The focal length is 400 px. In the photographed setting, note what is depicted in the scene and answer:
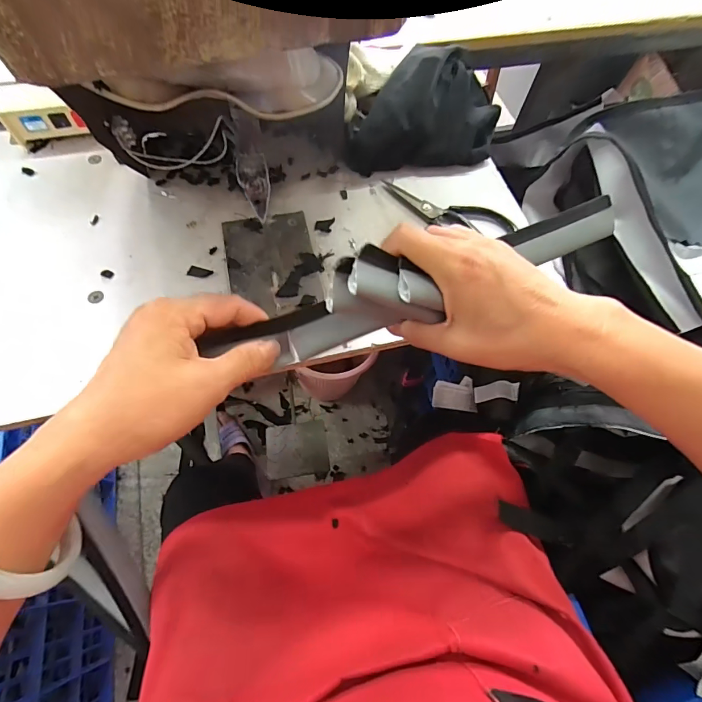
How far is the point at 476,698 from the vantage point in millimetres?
318

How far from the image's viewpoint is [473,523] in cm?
45.7

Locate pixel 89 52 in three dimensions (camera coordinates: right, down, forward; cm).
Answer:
(-13.7, -15.6, 21.0)

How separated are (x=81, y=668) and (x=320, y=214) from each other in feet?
2.94

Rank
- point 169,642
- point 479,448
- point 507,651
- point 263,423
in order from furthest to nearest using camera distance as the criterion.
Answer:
point 263,423
point 479,448
point 169,642
point 507,651

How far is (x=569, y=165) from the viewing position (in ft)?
1.67

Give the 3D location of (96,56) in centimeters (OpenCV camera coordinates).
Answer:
(-13.4, -15.6, 21.3)

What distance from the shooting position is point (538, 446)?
0.53 meters

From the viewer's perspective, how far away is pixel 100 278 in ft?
1.36

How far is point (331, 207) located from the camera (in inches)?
18.64

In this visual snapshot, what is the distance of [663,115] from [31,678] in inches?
45.82

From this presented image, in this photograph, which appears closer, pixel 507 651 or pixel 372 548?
pixel 507 651

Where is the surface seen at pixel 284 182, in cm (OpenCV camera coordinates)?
(-8.1, -20.3, 48.7)

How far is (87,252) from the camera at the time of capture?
0.43 m

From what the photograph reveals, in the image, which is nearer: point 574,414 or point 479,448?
point 574,414

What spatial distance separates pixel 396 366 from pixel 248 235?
1.974ft

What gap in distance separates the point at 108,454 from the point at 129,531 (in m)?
0.92

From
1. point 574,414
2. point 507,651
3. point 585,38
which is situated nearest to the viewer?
point 507,651

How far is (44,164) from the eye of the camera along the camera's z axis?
48.3cm

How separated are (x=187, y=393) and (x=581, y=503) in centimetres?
51.3

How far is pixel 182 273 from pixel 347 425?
702 mm

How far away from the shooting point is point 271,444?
2.693 feet
